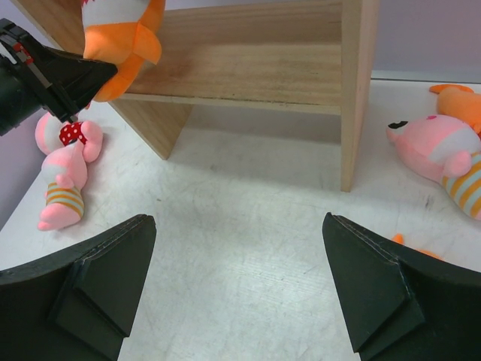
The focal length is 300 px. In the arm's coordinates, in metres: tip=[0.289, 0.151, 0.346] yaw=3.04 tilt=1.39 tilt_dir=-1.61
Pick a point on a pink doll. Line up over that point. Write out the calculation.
Pink doll: at (438, 146)
Where the gripper would land: (308, 300)
Gap right in the picture: about 0.208 m
Gap up in the picture: about 0.182 m
Picture right, in the arm's axes = (cos(yaw), sin(yaw)) = (cos(3.04), sin(3.04)) = (-0.995, 0.101)
Picture up, in the arm's axes = (-sin(yaw), cos(yaw)) = (-0.101, -0.995)
Move = gap right * picture right + gap up * picture up = 0.208 * (-0.995, 0.101) + 0.182 * (-0.101, -0.995) = (-0.225, -0.160) m
Goal = tip + move = (0.289, 0.151) + (-0.225, -0.160) = (0.064, -0.009) m
Length of the move = sqrt((-0.225)^2 + (-0.160)^2) = 0.276 m
Lined up to begin with (within 0.02 m)? 0.276 >= 0.02, so no
